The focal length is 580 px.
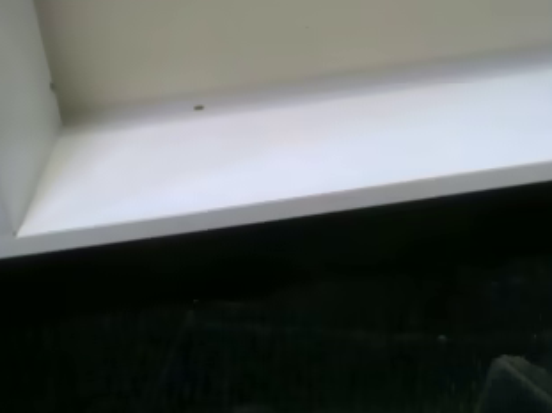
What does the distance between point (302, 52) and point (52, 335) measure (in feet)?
0.944

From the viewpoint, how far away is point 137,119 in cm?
43.8

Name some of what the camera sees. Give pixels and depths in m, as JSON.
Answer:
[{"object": "shelf", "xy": [386, 139], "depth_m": 0.375}]

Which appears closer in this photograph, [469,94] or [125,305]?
[125,305]

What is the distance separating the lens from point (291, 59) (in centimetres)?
47.4

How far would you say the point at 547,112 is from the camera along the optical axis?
394 mm

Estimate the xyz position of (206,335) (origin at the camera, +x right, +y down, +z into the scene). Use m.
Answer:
(-0.043, 0.079, 0.359)

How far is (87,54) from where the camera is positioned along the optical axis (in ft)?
1.430

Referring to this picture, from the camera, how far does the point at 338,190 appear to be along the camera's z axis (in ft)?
1.051

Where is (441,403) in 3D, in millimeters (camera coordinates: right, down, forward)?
(81, 98, 307)

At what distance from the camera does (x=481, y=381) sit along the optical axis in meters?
0.318

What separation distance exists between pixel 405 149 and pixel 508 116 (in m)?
0.082

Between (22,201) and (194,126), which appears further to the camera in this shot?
(194,126)

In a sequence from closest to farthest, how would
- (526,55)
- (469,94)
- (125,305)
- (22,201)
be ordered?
1. (22,201)
2. (125,305)
3. (469,94)
4. (526,55)

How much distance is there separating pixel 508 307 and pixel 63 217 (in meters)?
0.265

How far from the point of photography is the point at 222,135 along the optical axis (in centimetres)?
40.0

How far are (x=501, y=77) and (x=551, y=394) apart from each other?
1.353 ft

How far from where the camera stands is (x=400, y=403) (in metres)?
0.308
